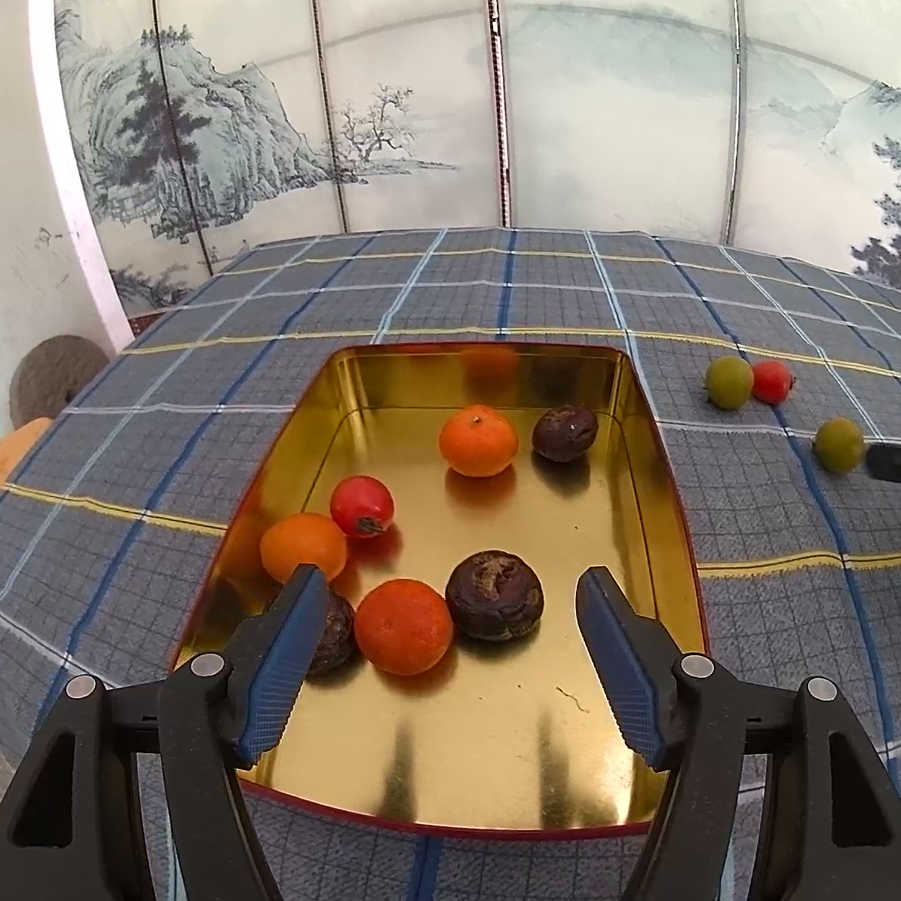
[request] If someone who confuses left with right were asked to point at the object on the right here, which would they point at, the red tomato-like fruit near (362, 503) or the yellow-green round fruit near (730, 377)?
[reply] The red tomato-like fruit.
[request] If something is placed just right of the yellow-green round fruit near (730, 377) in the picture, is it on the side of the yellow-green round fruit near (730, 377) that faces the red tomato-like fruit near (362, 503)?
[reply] No.
